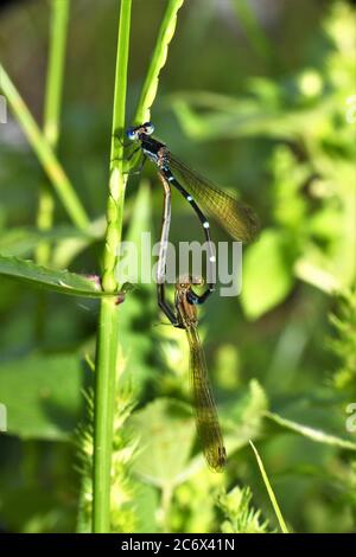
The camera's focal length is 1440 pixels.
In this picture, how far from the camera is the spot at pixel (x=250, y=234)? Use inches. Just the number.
9.0

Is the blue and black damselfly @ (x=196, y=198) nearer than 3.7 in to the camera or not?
No

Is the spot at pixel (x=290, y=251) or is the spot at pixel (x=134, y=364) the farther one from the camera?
spot at pixel (x=290, y=251)

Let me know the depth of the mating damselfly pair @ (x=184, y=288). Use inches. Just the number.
7.6

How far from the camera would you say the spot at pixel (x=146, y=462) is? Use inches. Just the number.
7.8

